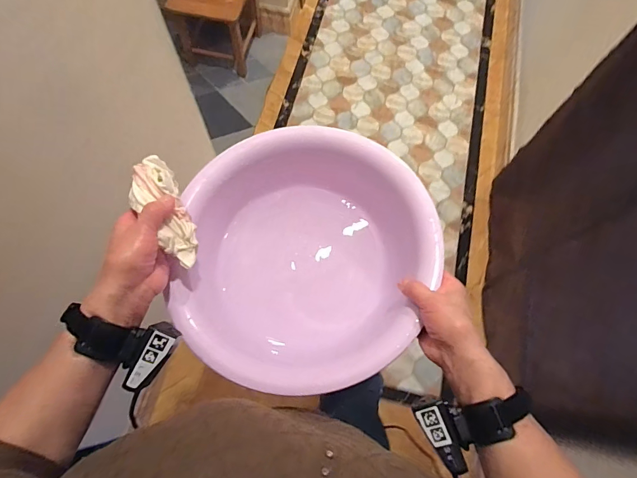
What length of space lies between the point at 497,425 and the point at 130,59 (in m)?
0.864

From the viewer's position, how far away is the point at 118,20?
701 millimetres

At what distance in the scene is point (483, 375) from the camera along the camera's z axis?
14.41 inches

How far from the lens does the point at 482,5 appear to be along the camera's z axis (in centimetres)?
202.5

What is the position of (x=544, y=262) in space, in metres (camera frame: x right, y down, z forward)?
(0.668, 0.070, 1.121)

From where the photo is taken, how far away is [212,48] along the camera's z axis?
183.1 centimetres

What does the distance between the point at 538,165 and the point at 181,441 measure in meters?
1.353

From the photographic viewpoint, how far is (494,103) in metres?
1.803

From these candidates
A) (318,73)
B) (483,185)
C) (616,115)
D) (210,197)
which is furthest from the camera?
(318,73)

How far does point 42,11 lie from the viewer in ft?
1.806

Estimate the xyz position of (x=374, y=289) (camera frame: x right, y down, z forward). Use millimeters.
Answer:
(82, 75, 561)

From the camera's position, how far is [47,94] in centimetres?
59.4

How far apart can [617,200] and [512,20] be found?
1.548 m

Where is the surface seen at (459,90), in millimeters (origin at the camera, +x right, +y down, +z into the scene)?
(672, -707, 1815)

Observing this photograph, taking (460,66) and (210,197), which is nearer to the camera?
(210,197)

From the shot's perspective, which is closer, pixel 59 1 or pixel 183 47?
pixel 59 1

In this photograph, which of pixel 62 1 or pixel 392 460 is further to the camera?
pixel 62 1

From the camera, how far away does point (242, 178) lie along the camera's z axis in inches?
21.32

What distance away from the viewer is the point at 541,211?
3.927 feet

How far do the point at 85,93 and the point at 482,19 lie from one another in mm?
2007

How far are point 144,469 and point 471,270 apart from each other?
1450 mm

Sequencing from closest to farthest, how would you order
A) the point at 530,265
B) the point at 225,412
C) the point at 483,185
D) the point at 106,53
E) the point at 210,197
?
the point at 225,412 < the point at 210,197 < the point at 106,53 < the point at 530,265 < the point at 483,185

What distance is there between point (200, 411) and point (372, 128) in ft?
5.171
